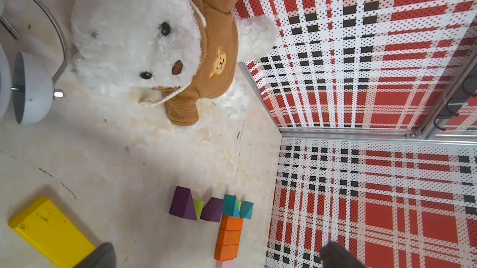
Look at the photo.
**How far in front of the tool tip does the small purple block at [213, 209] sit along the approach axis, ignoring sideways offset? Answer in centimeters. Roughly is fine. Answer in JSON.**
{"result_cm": 24}

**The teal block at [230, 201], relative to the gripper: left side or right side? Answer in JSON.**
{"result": "right"}

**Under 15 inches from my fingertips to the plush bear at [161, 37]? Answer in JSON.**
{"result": true}

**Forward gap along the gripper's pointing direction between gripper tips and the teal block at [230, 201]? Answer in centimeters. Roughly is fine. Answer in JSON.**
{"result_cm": 30}

